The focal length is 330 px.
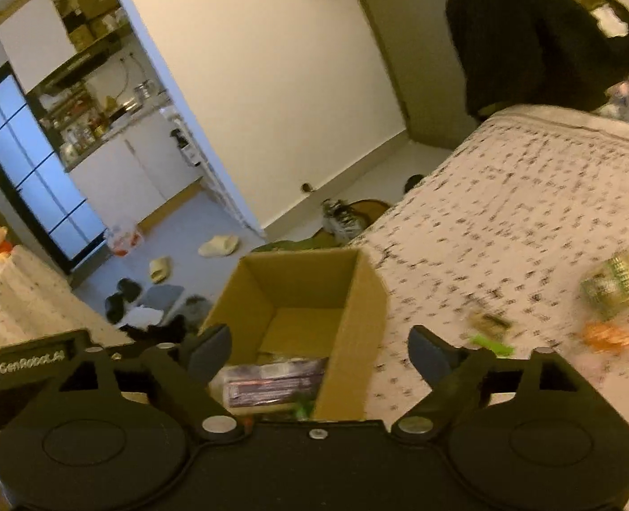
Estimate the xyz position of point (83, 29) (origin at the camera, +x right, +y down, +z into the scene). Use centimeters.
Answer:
(-172.9, -166.2, 159.7)

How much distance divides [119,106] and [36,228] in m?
1.32

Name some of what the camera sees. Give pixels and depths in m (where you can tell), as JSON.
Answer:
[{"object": "box", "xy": [291, 275], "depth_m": 0.380}, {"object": "purple pack", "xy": [274, 382], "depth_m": 0.279}, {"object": "green-gold packet", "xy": [618, 284]}]

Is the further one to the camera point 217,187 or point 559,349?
point 217,187

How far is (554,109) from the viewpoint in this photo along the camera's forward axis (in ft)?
1.58

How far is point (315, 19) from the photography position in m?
1.19

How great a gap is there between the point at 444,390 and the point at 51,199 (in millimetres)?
3258

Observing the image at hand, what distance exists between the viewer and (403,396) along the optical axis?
0.947 feet

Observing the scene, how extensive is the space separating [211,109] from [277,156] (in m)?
0.35

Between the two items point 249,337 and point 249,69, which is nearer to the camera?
point 249,337

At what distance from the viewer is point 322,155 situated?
1.47 metres

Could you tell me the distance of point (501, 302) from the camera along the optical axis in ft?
1.01

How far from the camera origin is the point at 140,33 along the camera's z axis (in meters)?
1.00

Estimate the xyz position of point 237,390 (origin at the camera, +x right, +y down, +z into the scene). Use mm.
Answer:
(-66, 117, 267)

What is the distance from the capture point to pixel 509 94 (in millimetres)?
545

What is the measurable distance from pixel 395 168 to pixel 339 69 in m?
0.54

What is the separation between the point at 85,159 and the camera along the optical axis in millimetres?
1920

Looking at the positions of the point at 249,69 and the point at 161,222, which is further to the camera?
the point at 161,222
